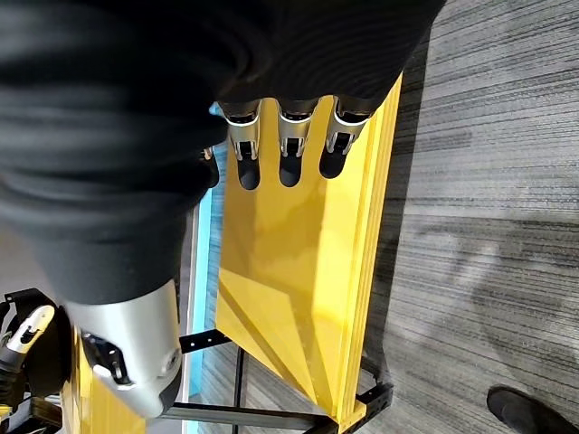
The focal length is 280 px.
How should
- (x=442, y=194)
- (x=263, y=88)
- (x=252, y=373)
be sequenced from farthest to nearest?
(x=252, y=373)
(x=442, y=194)
(x=263, y=88)

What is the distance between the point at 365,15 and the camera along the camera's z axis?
0.197 ft

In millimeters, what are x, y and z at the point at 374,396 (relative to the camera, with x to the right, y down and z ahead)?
(196, 328, 567)

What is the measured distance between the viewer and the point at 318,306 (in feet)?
1.624

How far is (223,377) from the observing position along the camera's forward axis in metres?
1.072

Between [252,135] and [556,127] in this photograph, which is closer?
[252,135]

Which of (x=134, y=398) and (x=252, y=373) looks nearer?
(x=134, y=398)

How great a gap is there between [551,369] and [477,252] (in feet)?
0.652

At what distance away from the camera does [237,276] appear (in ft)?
2.316

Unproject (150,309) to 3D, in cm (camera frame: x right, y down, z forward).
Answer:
(-2.9, 1.8, 6.5)

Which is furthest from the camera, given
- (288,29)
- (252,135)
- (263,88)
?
(252,135)

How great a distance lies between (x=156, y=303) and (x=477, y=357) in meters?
0.609

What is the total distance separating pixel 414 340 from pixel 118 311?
629 millimetres

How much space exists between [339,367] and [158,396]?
0.446 m

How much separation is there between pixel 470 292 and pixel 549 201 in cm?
18.5

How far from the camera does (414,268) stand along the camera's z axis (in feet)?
1.879

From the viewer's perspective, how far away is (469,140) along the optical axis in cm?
50.7

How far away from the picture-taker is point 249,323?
26.02 inches

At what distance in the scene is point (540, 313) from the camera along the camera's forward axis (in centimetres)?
44.0

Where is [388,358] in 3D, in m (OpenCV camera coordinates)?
(0.239, 0.272, 0.610)

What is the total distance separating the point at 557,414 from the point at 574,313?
15.6cm

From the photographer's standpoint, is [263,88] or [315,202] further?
[315,202]

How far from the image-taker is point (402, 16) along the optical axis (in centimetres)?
6.2
